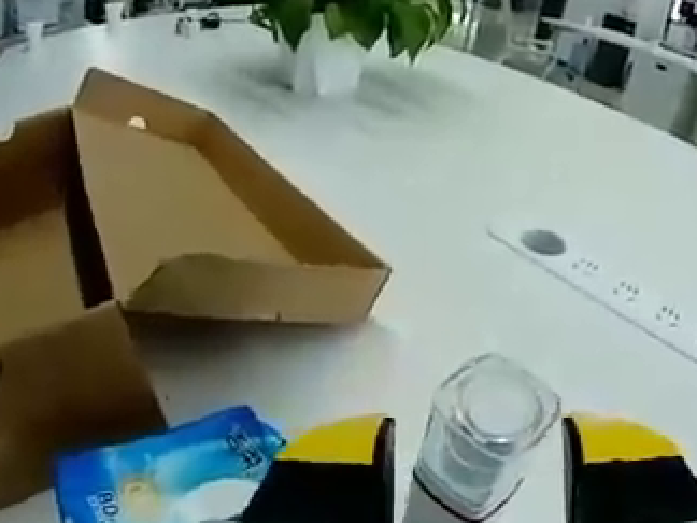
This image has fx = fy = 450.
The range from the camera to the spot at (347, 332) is 29cm.
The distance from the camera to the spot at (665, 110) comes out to 223cm.
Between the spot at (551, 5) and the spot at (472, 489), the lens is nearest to the spot at (472, 489).
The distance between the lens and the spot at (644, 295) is 31cm.
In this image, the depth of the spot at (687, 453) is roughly 20cm.
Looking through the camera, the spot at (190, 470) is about 17cm away.
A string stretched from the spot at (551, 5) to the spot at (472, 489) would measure 589cm.
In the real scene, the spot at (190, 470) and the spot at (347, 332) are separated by 14cm, point to point.
